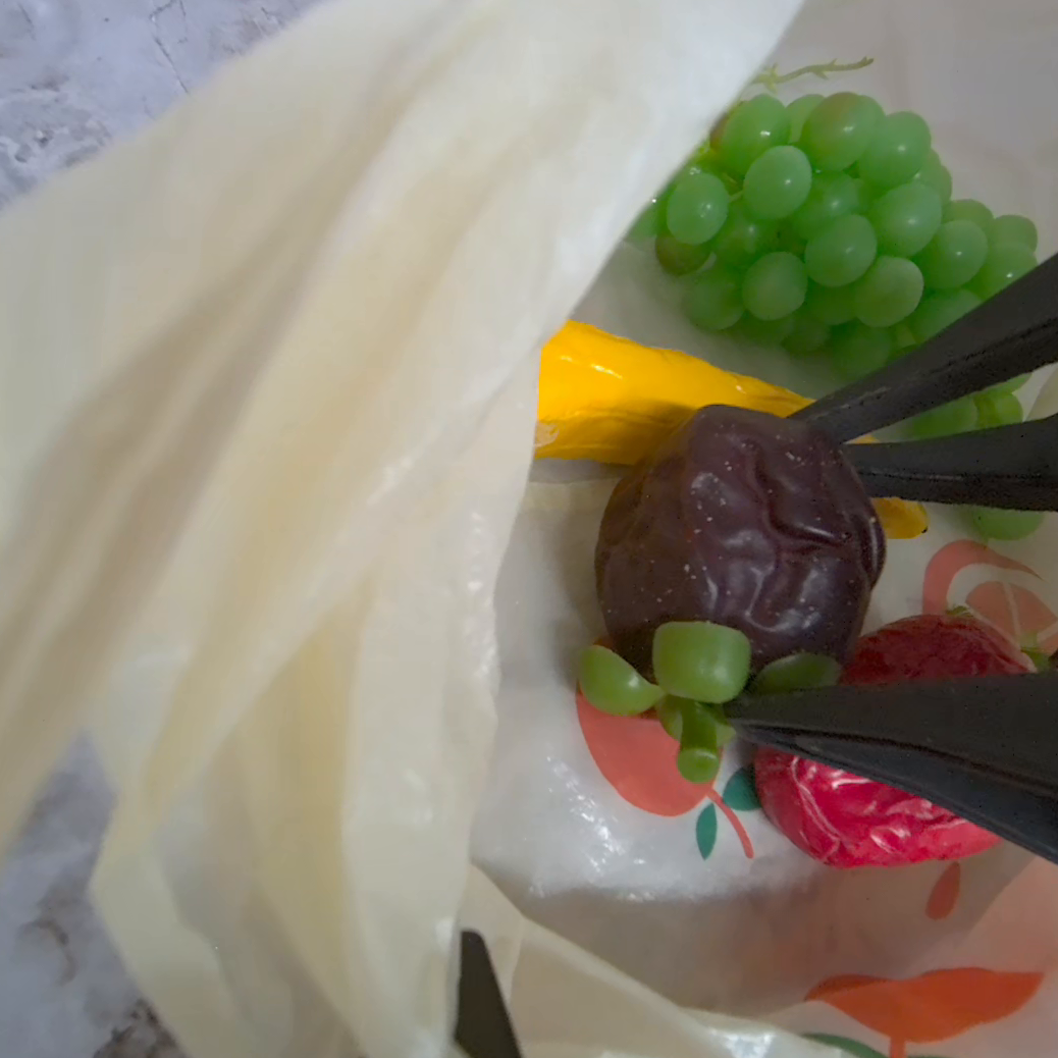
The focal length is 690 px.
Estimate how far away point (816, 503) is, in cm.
13.6
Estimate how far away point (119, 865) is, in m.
0.12
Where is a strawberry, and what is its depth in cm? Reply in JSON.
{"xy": [854, 821], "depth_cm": 14.0}
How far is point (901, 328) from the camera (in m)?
0.20
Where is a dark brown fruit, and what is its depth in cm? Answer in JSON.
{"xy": [739, 527], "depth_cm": 13.3}
